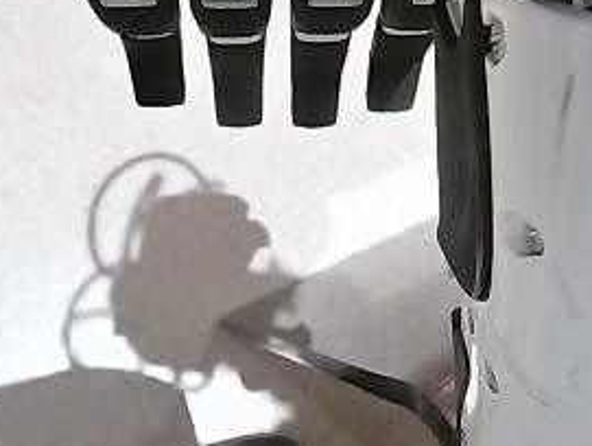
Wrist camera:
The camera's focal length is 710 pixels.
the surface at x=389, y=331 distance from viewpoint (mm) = 593
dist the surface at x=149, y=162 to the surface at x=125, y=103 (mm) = 55
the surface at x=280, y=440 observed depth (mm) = 565
